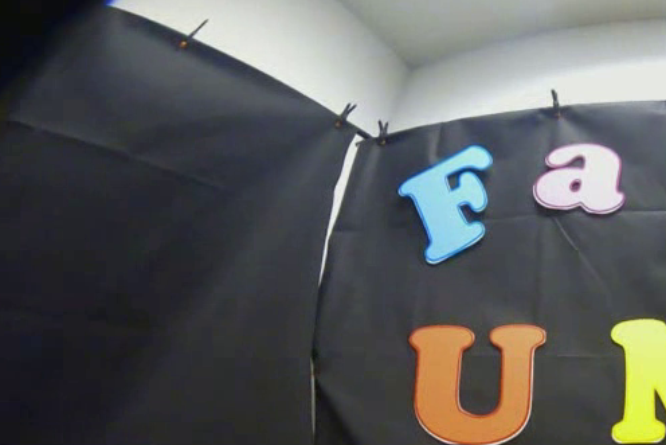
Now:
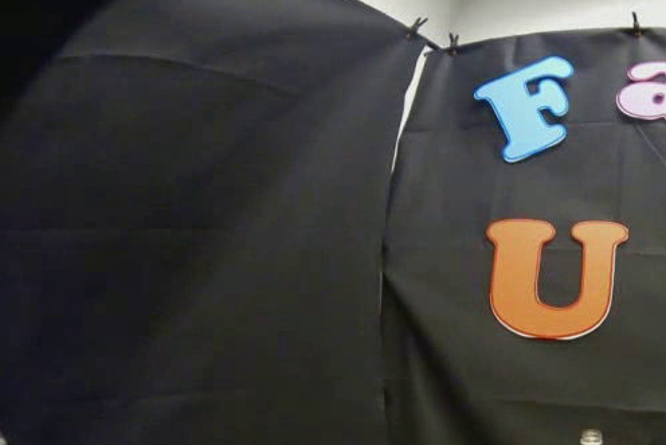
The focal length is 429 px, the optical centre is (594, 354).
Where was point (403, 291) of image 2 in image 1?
[334, 397]
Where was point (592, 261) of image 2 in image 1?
[511, 367]
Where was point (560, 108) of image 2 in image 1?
[479, 203]
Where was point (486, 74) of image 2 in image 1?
[411, 167]
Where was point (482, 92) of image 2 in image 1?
[406, 187]
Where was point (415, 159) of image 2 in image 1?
[343, 260]
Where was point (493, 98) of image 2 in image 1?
[416, 195]
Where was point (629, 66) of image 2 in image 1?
[547, 151]
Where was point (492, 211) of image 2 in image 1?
[414, 317]
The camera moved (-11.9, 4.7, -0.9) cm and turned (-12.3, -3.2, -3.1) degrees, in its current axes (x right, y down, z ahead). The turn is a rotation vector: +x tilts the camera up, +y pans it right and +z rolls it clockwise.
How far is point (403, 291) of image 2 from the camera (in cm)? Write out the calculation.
In image 1: (334, 397)
Lens distortion: too large to triangulate
Estimated depth ≈ 92.5 cm
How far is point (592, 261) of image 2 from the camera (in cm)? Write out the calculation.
In image 1: (511, 367)
Lens distortion: too large to triangulate
Estimated depth ≈ 90.7 cm
